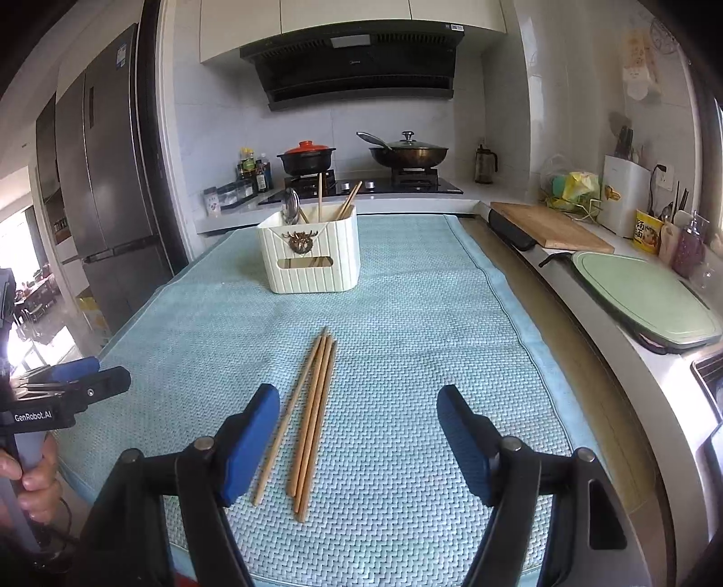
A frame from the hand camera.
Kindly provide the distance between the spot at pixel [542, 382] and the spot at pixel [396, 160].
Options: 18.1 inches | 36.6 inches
36.6 inches
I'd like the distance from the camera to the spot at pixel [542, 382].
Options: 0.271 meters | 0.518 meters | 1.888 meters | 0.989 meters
0.271 meters
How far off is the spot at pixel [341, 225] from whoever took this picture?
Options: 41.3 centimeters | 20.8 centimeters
41.3 centimeters
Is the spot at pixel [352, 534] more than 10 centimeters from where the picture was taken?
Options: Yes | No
Yes
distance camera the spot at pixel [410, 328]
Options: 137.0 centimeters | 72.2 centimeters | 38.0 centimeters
38.0 centimeters
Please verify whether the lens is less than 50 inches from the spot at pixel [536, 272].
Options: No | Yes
Yes
